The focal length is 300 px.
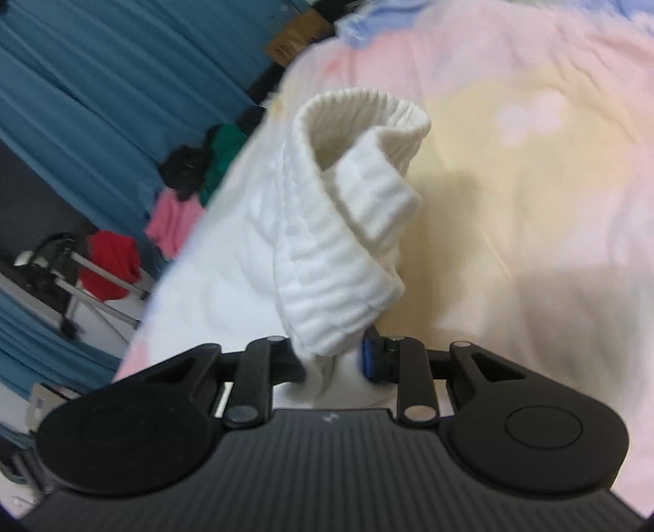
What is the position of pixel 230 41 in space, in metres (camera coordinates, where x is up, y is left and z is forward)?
(1.210, 0.577, 1.320)

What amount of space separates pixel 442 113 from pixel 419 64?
0.12 m

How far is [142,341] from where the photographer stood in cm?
48.8

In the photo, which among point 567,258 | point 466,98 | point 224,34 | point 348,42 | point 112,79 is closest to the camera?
point 567,258

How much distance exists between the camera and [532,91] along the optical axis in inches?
7.60

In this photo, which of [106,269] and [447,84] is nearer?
[447,84]

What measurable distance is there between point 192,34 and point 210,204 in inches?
54.32

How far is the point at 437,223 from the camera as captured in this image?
215 millimetres

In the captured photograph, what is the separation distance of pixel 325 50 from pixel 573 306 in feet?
2.07

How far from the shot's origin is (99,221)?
1.23 meters

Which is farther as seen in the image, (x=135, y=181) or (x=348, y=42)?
(x=135, y=181)

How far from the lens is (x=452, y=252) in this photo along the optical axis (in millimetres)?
197

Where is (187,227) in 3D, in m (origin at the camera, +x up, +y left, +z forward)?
(0.129, 0.612, 1.178)

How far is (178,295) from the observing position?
0.46m

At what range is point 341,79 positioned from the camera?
0.43 metres

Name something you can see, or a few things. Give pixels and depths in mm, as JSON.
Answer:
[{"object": "rack", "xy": [102, 271], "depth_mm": 1074}]

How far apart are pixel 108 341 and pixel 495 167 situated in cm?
215.5

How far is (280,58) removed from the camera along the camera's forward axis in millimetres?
1283
